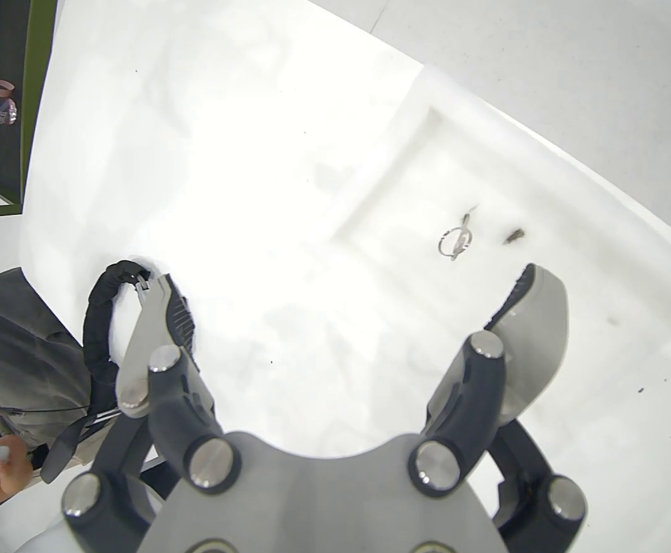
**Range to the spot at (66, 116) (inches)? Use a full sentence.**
From the lens, the spot at (66, 116) is about 15.1 in away.

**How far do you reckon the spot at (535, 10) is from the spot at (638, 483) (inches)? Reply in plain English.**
Straight-line distance, the spot at (535, 10) to the spot at (638, 483): 35.5 in.

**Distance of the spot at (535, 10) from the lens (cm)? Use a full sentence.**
The distance from the camera to the spot at (535, 10) is 60.7 cm.

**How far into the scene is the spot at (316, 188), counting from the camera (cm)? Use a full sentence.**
The spot at (316, 188) appears at a camera distance of 28.3 cm.

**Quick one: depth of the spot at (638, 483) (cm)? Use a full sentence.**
The camera is separated from the spot at (638, 483) by 23.9 cm.

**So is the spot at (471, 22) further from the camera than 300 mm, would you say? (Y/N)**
Y

